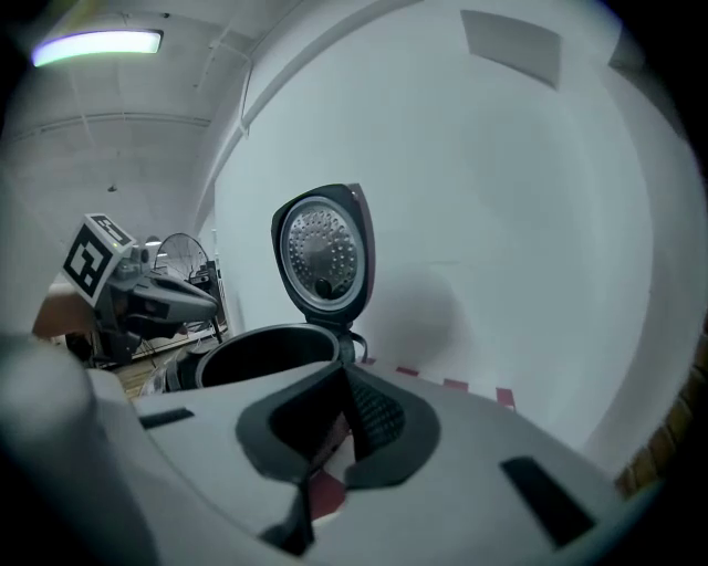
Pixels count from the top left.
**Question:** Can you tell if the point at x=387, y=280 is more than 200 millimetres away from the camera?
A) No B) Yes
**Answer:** B

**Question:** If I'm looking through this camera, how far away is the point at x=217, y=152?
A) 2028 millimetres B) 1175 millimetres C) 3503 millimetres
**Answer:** B

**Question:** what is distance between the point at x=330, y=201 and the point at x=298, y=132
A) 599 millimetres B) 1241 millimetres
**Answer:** A

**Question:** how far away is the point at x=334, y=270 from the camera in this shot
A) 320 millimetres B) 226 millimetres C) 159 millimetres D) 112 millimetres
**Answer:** A

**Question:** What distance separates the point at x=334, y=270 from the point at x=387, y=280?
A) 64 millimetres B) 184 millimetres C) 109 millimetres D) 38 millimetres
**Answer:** B

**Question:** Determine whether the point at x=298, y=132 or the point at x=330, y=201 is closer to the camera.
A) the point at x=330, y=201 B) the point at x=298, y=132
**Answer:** A

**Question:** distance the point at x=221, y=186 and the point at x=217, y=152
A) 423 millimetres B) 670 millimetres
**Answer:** A

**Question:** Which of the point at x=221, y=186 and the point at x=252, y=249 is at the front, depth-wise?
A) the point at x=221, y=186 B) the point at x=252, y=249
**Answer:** B

